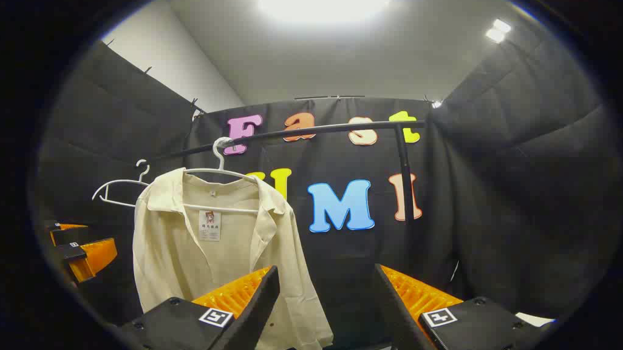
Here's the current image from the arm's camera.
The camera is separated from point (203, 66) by 2090mm.
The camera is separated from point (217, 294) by 86mm.
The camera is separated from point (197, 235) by 375mm.
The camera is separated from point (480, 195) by 659mm.
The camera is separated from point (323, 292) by 864mm.
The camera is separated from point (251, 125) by 1277mm.
